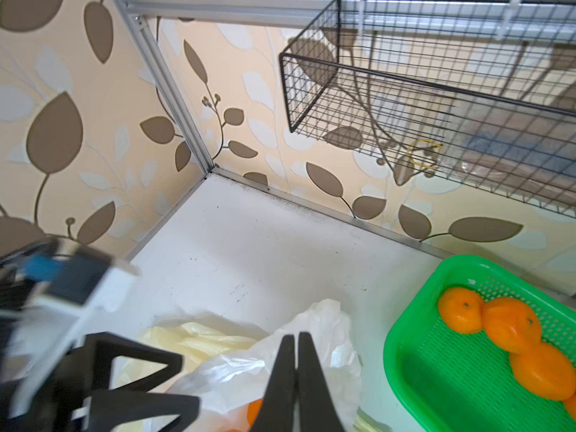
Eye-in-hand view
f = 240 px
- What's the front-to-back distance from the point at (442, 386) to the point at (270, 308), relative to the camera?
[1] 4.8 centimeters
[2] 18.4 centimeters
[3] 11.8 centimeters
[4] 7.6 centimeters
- [3]
